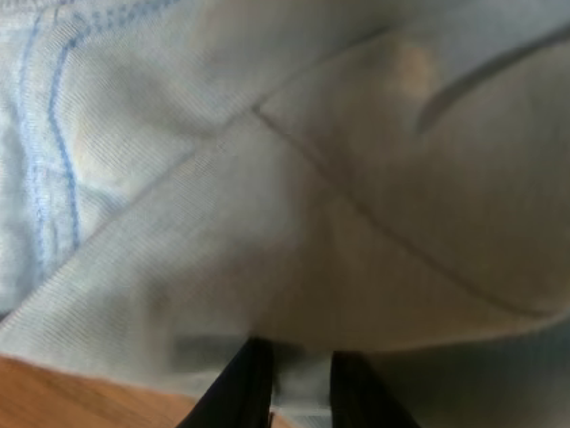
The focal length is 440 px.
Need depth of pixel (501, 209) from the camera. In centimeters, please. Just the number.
8.3
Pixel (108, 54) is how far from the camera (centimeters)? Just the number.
9.5
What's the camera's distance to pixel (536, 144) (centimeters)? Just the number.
7.8
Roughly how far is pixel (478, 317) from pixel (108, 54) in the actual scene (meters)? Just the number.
0.096
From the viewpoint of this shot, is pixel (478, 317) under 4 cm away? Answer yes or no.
no
